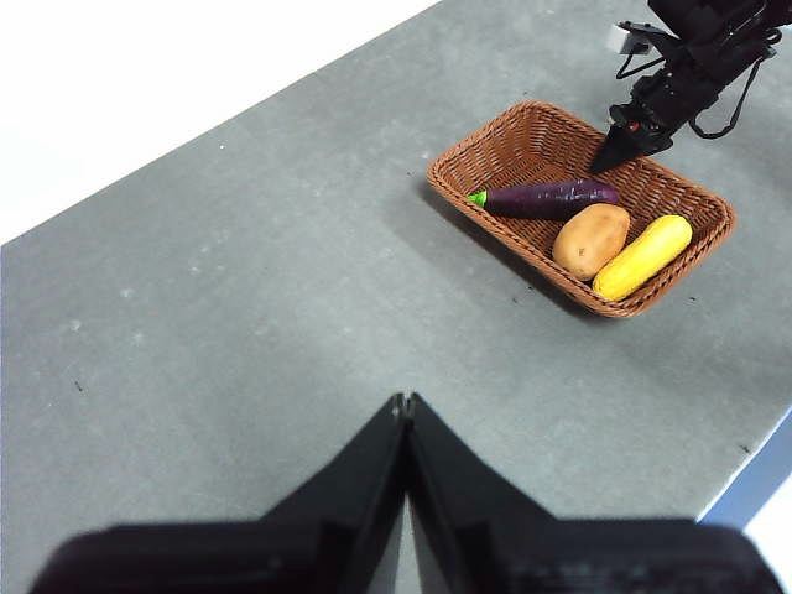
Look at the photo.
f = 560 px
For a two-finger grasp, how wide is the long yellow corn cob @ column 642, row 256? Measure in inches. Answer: 1.5 in
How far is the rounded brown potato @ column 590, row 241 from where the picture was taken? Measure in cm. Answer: 56.7 cm
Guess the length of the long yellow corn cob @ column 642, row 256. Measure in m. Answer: 0.116 m
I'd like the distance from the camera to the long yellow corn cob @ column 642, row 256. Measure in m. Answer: 0.550 m
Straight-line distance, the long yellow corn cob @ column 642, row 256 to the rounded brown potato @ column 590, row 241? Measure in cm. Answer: 5.1 cm
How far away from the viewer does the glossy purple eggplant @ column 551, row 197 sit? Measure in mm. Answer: 628 mm
